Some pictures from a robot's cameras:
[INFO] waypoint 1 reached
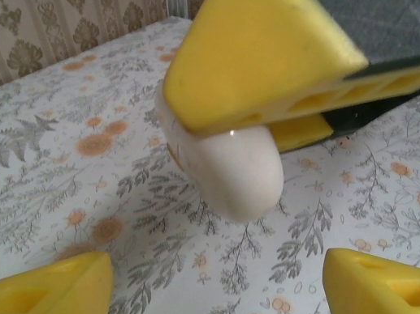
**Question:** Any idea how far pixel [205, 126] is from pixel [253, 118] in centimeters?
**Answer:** 1.0 cm

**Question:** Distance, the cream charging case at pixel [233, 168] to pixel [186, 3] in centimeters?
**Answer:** 86.7 cm

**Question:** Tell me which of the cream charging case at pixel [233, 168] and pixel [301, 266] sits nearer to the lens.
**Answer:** The cream charging case at pixel [233, 168]

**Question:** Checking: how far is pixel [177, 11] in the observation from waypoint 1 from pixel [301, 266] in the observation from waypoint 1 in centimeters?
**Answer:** 76.9 cm

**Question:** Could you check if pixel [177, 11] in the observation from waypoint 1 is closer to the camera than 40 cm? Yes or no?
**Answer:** No

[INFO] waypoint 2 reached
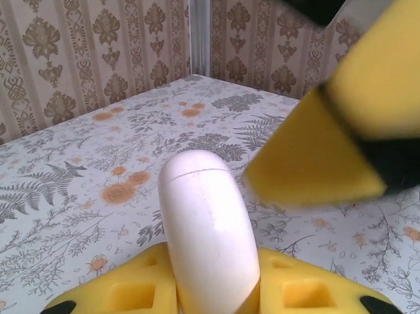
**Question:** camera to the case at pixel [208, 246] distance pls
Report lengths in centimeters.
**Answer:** 6.7 cm

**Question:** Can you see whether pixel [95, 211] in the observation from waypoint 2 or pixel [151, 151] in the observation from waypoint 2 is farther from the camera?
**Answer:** Pixel [151, 151] in the observation from waypoint 2

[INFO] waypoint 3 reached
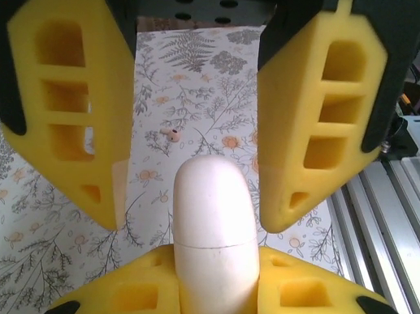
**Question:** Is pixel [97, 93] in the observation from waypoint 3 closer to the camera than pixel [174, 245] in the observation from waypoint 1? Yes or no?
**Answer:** Yes

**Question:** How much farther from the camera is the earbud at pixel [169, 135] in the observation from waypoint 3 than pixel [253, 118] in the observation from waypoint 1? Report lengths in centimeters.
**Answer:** 32.6 cm

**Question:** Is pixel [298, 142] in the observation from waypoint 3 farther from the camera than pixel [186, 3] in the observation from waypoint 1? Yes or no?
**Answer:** No

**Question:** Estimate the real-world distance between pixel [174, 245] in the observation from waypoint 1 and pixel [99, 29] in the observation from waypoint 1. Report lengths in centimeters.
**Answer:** 57.5 cm

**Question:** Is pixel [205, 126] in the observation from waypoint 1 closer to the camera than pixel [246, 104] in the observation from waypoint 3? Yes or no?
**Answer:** Yes

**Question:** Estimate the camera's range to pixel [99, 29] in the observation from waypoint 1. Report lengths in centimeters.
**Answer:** 68.7 cm

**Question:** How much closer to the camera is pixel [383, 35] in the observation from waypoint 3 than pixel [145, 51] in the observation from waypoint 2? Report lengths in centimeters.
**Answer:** 69.1 cm

